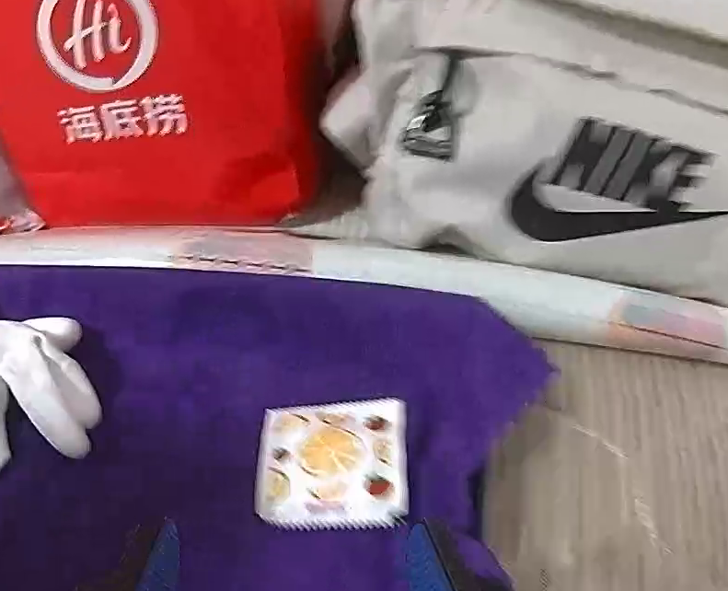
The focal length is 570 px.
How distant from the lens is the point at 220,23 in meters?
0.294

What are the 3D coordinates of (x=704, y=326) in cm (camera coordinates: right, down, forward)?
(19.9, 1.0, 28.7)

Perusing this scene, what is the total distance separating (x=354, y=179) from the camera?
41.9 cm

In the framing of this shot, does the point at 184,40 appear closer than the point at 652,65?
No

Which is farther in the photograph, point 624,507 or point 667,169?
point 667,169

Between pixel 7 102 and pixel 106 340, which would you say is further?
pixel 7 102

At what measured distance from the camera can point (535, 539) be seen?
227 mm

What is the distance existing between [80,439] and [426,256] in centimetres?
20.5

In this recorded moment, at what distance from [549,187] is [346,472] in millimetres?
185

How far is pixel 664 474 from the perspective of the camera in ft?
0.821

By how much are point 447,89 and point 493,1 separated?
0.060m

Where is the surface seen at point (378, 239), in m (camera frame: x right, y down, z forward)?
(0.010, -0.035, 0.358)

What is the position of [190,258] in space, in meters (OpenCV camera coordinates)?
(-0.098, -0.023, 0.313)

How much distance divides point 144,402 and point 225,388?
0.143ft

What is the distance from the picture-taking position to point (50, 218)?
0.404m

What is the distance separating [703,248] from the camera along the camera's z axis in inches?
11.32

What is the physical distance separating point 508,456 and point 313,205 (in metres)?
0.226

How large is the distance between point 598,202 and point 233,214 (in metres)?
0.235

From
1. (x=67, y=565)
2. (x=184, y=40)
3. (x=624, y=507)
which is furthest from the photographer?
(x=184, y=40)

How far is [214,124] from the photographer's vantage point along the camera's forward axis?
1.108ft

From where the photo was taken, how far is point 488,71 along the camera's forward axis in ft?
0.956

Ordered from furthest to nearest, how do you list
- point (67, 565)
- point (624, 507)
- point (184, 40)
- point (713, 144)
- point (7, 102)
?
point (7, 102)
point (184, 40)
point (713, 144)
point (624, 507)
point (67, 565)

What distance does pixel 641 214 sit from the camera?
0.289 metres
